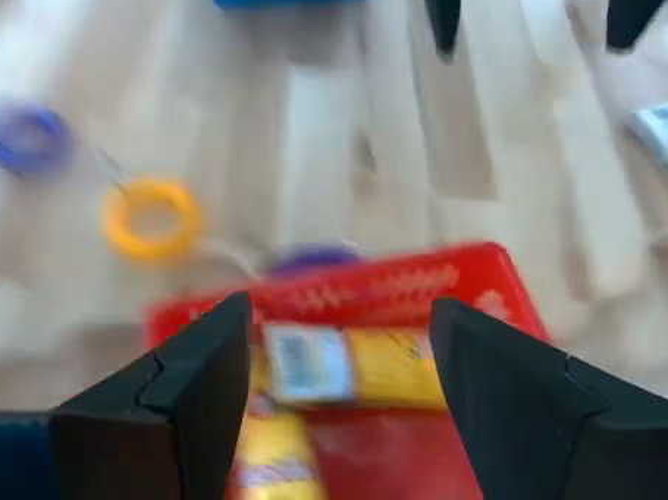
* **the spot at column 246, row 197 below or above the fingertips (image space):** above
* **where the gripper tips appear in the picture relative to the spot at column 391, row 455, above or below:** above
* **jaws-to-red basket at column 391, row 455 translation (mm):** right 31, down 108, forward 70
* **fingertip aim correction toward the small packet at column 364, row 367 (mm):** right 17, down 63
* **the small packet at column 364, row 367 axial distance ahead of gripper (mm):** 73
